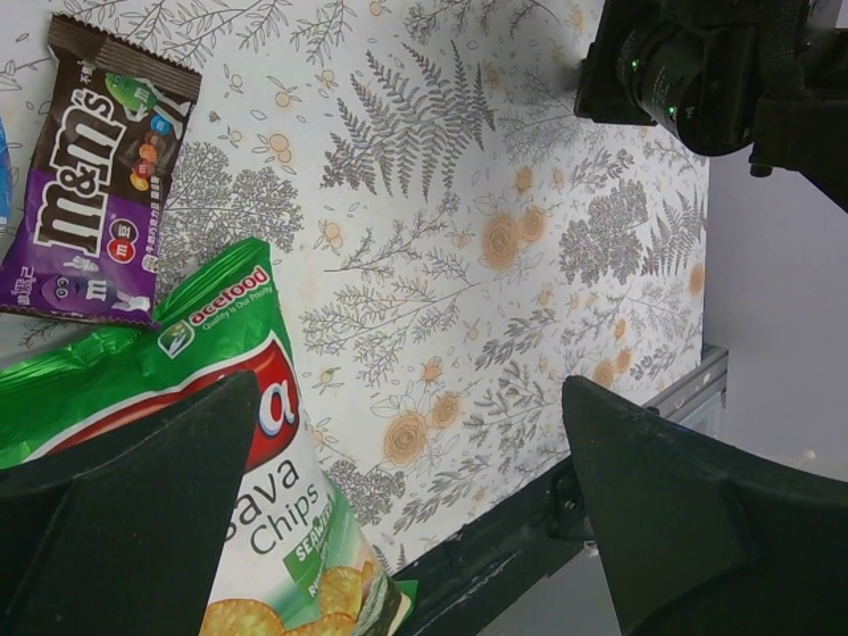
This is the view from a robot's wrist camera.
In the photo, the chips bag at pixel (301, 573) appears, relative to the stray packet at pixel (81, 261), more to the right.
Along the image's vertical axis, the chips bag at pixel (301, 573) is displaced from the stray packet in this direction: down.
